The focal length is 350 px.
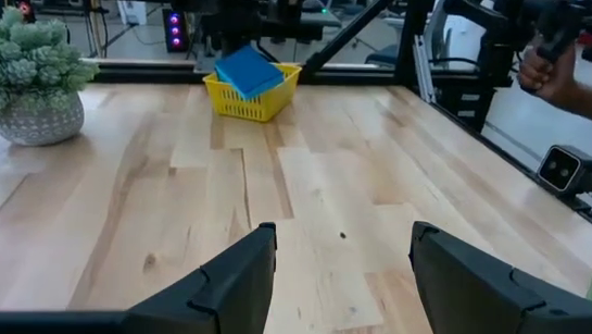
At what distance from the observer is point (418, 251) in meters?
0.096

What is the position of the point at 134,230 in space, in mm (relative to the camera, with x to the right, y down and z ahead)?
(-149, 58, 330)

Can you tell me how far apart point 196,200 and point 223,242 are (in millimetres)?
73

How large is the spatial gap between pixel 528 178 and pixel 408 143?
0.165m

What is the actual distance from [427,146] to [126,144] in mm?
422

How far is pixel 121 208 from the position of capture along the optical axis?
356mm

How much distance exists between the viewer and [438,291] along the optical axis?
8.5cm

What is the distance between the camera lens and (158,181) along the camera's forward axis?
40.2cm

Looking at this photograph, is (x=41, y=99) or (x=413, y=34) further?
(x=413, y=34)

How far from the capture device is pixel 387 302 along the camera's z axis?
268 mm

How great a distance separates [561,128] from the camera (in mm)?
3208

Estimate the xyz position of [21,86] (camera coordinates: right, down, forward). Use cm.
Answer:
(-29.6, -8.6, 39.2)

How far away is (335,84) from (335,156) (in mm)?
331

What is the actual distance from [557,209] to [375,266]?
0.253 meters

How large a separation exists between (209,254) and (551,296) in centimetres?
28.1

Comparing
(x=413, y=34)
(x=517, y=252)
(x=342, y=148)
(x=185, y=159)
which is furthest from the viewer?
(x=413, y=34)

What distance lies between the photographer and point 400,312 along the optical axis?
26.1 cm

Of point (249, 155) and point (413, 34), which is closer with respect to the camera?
point (249, 155)

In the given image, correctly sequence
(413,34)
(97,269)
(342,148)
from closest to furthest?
(97,269) → (342,148) → (413,34)

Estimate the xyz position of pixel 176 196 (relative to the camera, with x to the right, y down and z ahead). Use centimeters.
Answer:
(-12.6, 3.1, 37.7)

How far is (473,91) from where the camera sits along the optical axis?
823mm

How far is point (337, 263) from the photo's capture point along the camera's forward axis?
30.2cm
